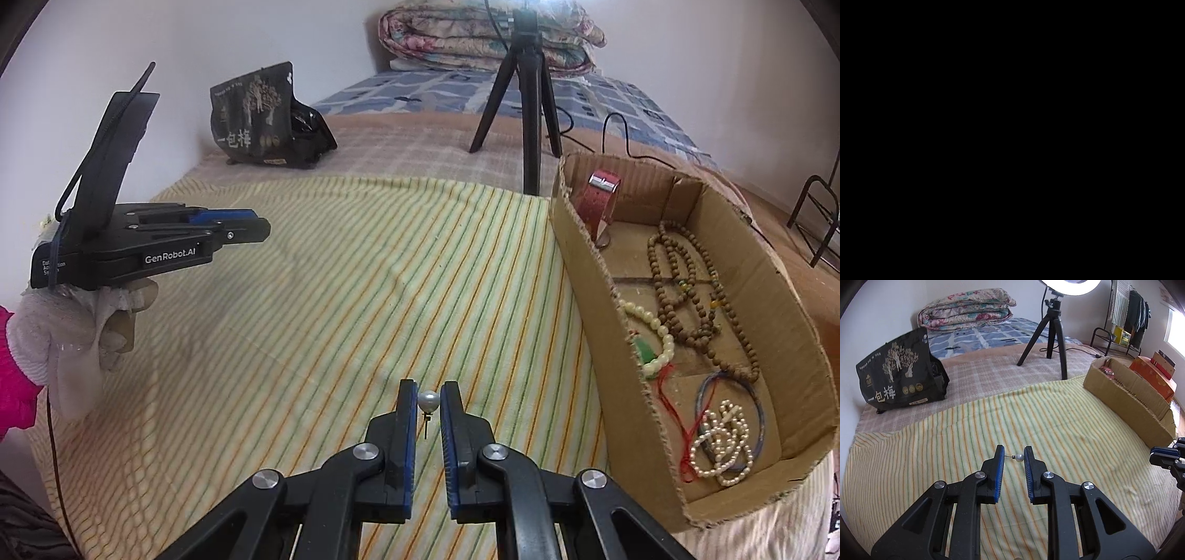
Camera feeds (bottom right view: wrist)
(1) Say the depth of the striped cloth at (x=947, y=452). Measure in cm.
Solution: 17cm
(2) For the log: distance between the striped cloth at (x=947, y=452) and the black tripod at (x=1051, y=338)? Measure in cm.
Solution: 36cm
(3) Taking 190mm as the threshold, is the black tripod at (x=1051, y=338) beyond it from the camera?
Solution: yep
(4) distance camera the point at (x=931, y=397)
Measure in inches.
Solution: 9in
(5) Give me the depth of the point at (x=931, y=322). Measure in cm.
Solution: 62cm
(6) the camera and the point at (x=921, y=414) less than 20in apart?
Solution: yep
